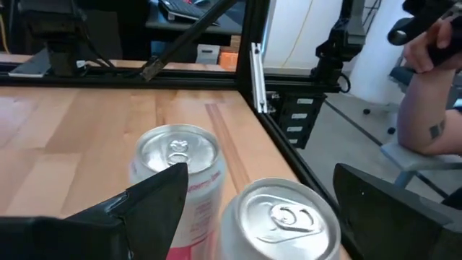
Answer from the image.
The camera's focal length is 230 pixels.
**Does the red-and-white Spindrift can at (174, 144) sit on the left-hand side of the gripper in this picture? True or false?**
true

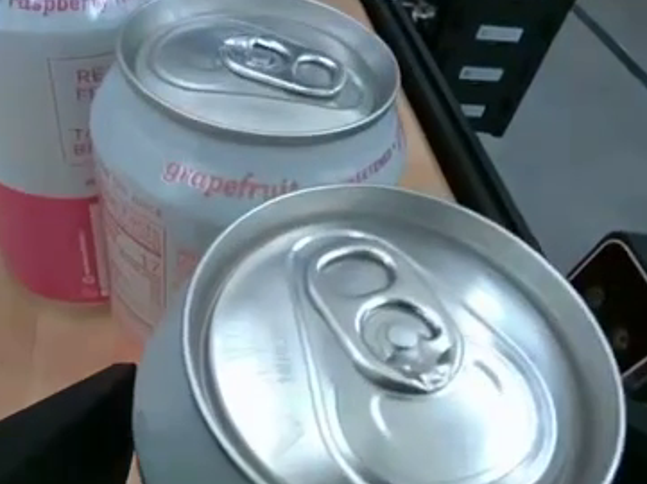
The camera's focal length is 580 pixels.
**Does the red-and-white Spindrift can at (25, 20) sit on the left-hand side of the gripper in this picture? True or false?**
true

